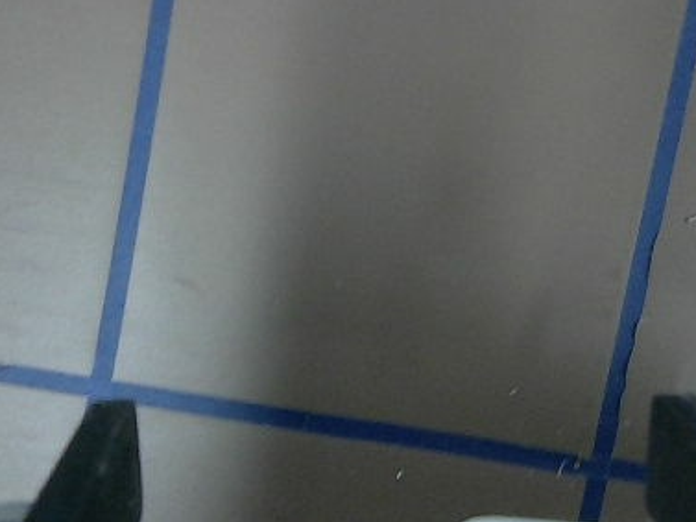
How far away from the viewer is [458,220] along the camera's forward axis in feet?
1.344

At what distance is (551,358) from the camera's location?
415 millimetres

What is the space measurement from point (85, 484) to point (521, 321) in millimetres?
322

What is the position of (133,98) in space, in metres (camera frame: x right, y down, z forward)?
(-0.101, -0.077, 0.399)

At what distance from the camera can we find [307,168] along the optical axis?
405mm

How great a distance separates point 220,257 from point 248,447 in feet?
0.298

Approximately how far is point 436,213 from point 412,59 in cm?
7.4

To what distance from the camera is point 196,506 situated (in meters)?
0.411

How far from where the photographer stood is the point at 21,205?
400 mm

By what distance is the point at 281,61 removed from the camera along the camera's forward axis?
1.315ft

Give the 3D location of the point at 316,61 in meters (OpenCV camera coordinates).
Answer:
(-0.015, -0.095, 0.402)

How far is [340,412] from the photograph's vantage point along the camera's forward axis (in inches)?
16.21

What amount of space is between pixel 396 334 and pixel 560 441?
93 millimetres

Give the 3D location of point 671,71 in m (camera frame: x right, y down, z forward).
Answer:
(0.155, -0.091, 0.411)

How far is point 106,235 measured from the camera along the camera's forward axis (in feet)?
1.319

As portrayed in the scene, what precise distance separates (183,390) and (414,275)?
122 millimetres

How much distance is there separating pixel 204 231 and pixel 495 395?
6.26 inches

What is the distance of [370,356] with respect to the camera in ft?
1.348
